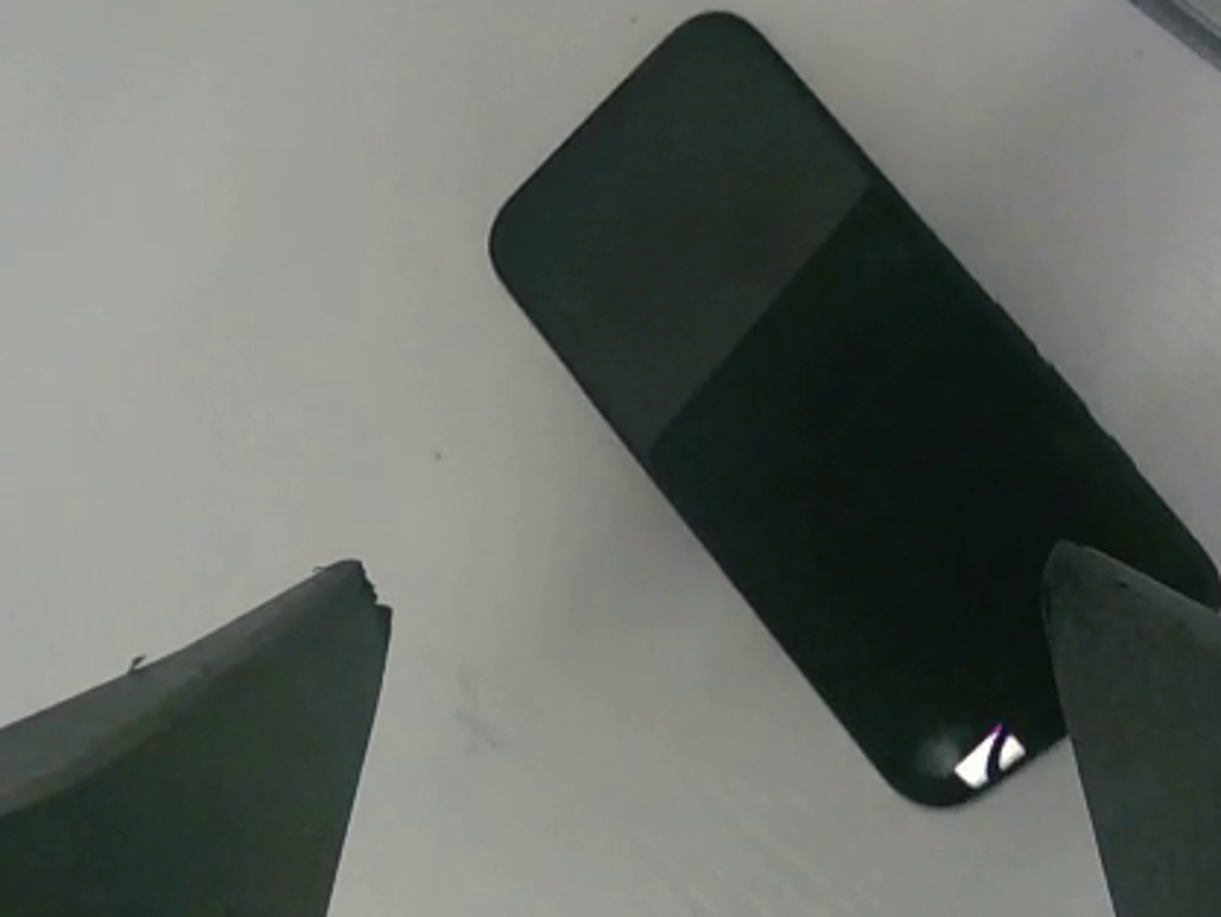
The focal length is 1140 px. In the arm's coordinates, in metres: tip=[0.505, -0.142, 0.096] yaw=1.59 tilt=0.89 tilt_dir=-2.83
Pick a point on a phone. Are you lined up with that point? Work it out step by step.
Phone: at (854, 401)
Going straight down, the gripper lands at: (842, 521)
Offset right in the picture ≈ 0.002 m
Offset up in the picture ≈ 0.023 m
Picture right, in the arm's axes = (cos(yaw), sin(yaw)) = (cos(1.59), sin(1.59)) = (-0.019, 1.000)
Picture up, in the arm's axes = (-sin(yaw), cos(yaw)) = (-1.000, -0.019)
Move = offset right × picture right + offset up × picture up = 0.002 × (-0.019, 1.000) + 0.023 × (-1.000, -0.019) = (-0.023, 0.002) m
Target = tip + move = (0.505, -0.142) + (-0.023, 0.002) = (0.482, -0.140) m
Length of the move = √((-0.023)² + 0.002²) = 0.023 m
Lined up (within 0.02 m)? 0.023 ≥ 0.02, so no
